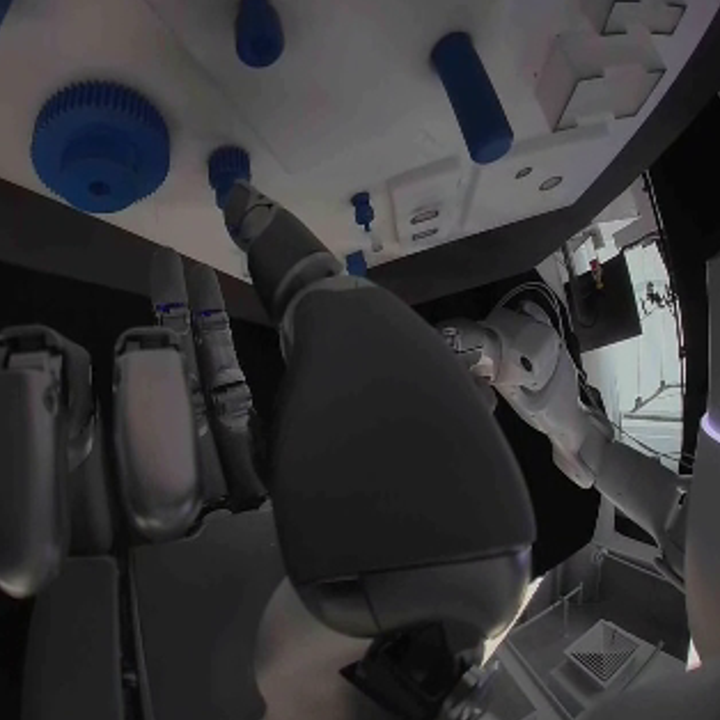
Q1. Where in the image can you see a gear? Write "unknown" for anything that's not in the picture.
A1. (x=99, y=145)

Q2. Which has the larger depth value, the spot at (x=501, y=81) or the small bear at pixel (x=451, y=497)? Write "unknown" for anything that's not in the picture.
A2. unknown

